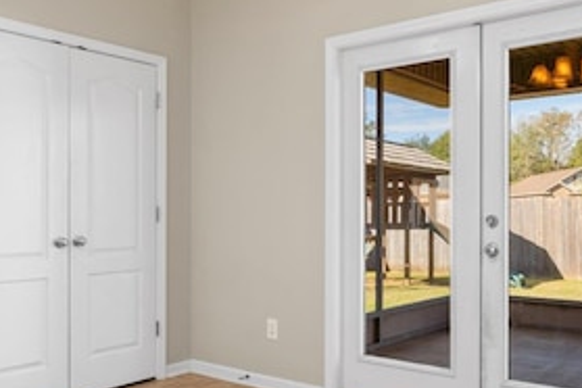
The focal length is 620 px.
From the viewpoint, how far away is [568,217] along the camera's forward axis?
2.86 metres

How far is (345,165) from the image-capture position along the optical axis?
3.70 m

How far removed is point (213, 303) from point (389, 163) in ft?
5.37

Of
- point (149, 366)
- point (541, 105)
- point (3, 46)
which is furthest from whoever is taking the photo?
point (149, 366)

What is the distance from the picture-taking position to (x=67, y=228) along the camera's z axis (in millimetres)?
3800

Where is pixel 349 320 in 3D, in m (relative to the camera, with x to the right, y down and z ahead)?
(0.36, 0.76, 3.67)

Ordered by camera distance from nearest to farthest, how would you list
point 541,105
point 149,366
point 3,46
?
point 541,105 → point 3,46 → point 149,366

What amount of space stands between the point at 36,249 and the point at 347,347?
6.24 feet

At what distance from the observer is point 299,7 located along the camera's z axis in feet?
12.8

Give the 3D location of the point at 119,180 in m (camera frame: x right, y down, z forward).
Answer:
(-1.09, -0.08, 4.08)

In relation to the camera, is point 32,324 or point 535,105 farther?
point 32,324

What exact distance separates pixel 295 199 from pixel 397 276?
0.82 m

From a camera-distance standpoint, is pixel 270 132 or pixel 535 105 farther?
pixel 270 132

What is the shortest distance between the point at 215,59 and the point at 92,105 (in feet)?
3.01

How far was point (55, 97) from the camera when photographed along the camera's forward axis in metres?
3.77

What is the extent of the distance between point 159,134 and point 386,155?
164 cm

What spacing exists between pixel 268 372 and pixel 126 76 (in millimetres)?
2136

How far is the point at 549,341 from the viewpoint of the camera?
2921 millimetres

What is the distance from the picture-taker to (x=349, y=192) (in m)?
3.69

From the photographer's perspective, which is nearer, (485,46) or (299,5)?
(485,46)

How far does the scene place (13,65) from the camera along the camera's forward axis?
142 inches

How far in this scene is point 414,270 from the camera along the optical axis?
345cm

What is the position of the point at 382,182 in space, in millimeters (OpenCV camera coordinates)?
(544, -63, 3595)
